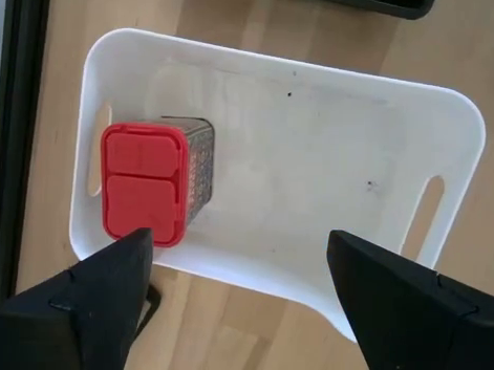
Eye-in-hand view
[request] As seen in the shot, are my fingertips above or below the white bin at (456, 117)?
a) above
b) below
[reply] b
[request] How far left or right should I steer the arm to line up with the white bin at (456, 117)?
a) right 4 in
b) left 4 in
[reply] a
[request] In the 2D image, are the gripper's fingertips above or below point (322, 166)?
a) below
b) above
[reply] a
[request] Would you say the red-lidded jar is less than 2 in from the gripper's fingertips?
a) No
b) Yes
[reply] a
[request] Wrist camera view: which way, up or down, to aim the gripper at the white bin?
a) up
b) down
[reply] a
